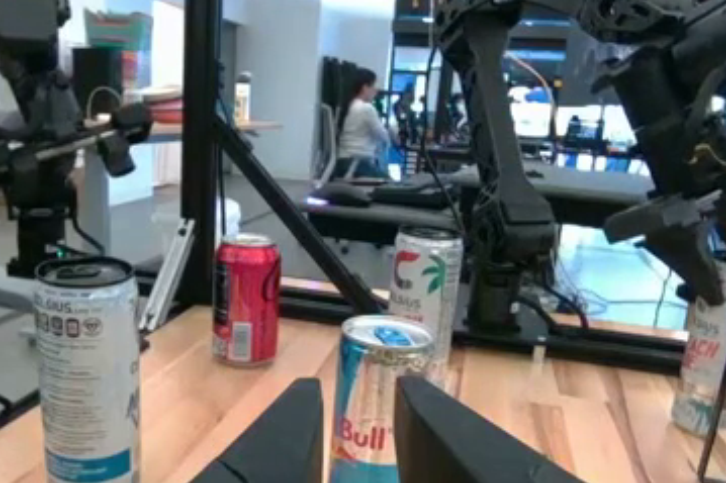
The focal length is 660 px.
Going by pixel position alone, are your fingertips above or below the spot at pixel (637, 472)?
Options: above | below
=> above
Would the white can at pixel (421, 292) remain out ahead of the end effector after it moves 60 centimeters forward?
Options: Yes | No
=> No
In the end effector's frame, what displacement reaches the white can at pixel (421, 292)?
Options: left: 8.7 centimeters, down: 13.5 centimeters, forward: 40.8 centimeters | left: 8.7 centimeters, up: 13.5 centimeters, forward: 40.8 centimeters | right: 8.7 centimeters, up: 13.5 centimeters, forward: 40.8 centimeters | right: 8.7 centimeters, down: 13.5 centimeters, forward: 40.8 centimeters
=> right: 8.7 centimeters, down: 13.5 centimeters, forward: 40.8 centimeters
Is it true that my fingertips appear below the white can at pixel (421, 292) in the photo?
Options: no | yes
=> yes
